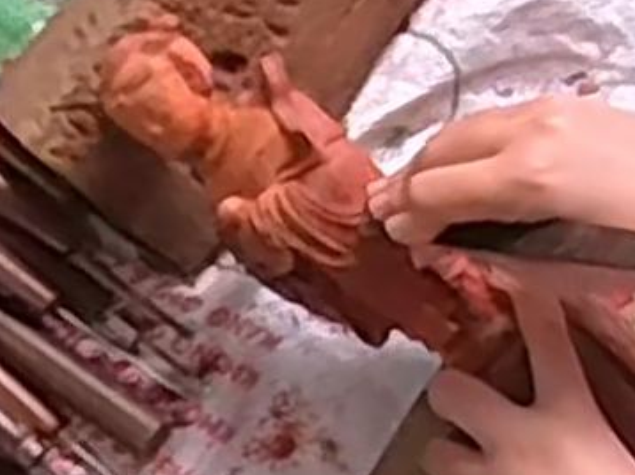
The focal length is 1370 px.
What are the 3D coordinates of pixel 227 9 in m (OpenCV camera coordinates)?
(-0.039, -0.100, 0.606)

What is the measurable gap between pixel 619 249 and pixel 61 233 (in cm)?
30.8

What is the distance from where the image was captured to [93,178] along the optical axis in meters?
0.61

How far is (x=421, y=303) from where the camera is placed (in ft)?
1.85

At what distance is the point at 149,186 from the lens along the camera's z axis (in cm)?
61.8

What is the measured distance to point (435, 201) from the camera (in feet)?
1.53

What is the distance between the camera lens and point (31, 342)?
25.07 inches

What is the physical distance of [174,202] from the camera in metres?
0.62

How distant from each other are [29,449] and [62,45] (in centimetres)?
18.2

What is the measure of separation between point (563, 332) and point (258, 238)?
12.4cm

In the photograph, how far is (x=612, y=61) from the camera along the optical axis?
641 millimetres

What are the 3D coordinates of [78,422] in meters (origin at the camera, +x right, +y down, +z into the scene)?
(-0.108, 0.084, 0.638)

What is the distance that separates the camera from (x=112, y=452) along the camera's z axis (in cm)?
63.7

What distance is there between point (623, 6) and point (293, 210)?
21.1 centimetres

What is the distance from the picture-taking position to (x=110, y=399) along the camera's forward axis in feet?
2.05

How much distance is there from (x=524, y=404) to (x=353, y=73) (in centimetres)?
19.4

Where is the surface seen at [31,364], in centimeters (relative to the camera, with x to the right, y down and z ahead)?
(-12.9, 5.7, 63.6)
